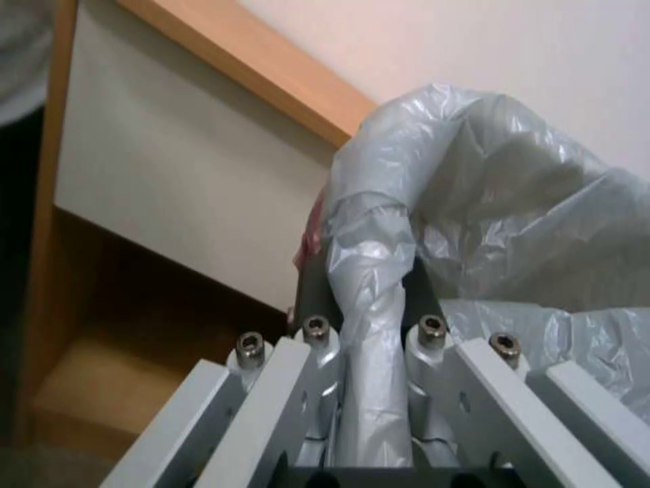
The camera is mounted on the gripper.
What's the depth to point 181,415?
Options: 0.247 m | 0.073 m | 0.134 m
0.073 m
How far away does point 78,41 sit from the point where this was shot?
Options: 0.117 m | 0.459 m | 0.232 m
0.232 m
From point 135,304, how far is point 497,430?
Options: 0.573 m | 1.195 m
0.573 m
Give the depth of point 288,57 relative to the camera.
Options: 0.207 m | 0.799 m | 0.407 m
0.407 m
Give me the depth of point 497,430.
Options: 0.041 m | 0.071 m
0.071 m
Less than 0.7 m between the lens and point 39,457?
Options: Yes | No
Yes
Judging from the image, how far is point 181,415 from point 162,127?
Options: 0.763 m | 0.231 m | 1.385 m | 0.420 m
0.231 m
